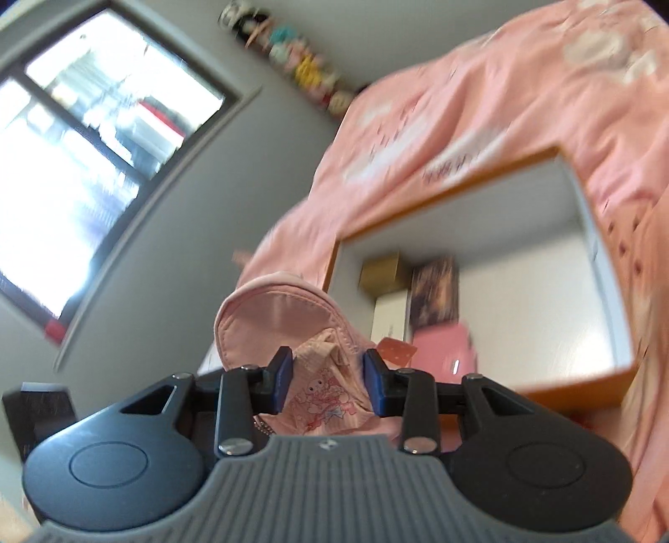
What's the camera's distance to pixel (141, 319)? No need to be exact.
119 centimetres
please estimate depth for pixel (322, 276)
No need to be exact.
55 centimetres
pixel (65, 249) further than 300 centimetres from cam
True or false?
False
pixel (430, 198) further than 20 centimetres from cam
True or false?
True
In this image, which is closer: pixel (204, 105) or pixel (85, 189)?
Pixel (85, 189)
